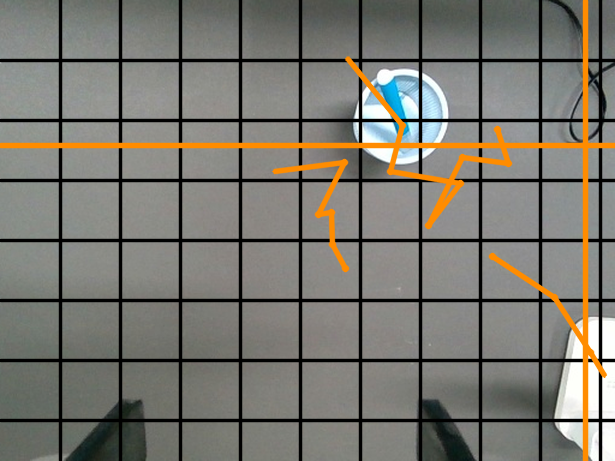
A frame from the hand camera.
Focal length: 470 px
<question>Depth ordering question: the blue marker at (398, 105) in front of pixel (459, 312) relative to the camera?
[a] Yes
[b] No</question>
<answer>[a] Yes</answer>
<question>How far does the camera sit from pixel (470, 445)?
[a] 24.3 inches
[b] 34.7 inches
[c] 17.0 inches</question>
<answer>[a] 24.3 inches</answer>
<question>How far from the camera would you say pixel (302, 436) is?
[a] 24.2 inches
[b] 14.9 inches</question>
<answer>[a] 24.2 inches</answer>
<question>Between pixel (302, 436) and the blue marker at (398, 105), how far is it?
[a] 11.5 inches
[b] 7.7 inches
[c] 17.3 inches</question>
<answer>[c] 17.3 inches</answer>
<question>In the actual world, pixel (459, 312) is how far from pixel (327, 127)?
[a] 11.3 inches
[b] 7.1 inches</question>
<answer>[a] 11.3 inches</answer>
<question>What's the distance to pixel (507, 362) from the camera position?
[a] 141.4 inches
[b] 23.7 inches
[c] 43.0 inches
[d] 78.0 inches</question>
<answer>[b] 23.7 inches</answer>
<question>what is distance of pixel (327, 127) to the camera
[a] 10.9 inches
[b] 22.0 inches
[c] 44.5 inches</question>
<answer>[b] 22.0 inches</answer>
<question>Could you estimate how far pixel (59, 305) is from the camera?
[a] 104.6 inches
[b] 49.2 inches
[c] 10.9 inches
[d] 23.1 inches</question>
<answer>[d] 23.1 inches</answer>
